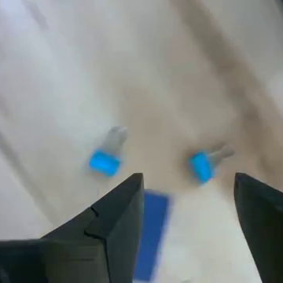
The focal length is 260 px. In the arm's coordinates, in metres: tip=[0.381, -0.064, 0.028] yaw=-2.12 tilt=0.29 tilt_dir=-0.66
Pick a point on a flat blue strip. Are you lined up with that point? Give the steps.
Flat blue strip: at (149, 228)
Where the gripper would land: (188, 168)
Gap right in the picture ≈ -0.022 m
Gap up in the picture ≈ -0.035 m
Picture right, in the arm's axes = (cos(yaw), sin(yaw)) = (cos(-2.12), sin(-2.12)) = (-0.522, -0.853)
Picture up, in the arm's axes = (-sin(yaw), cos(yaw)) = (0.853, -0.522)
Move = gap right × picture right + gap up × picture up = -0.022 × (-0.522, -0.853) + (-0.035) × (0.853, -0.522) = (-0.018, 0.037) m
Target = tip + move = (0.381, -0.064) + (-0.018, 0.037) = (0.363, -0.027) m
Length of the move = √((-0.018)² + 0.037²) = 0.041 m
Lined up (within 0.02 m)? 0.041 ≥ 0.02, so no
